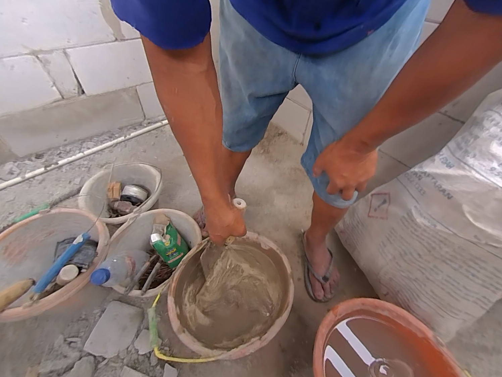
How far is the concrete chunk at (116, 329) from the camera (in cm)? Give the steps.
Edges: (127, 304), (98, 356)
True size parallel to the image plane ≈ 15.5 cm
Size in the image = √((127 − 98)² + (356 − 304)²) = 60 px
Focal length ≈ 230 px
Distance from the camera = focal length × true size ÷ size in the image = 230 × 15.5 ÷ 60 = 59.4 cm
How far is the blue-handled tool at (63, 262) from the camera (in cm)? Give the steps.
Edges: (87, 232), (29, 300)
True size parallel to the image plane ≈ 19.2 cm
Size in the image = √((87 − 29)² + (300 − 232)²) = 89 px
Distance from the camera = focal length × true size ÷ size in the image = 230 × 19.2 ÷ 89 = 49.6 cm
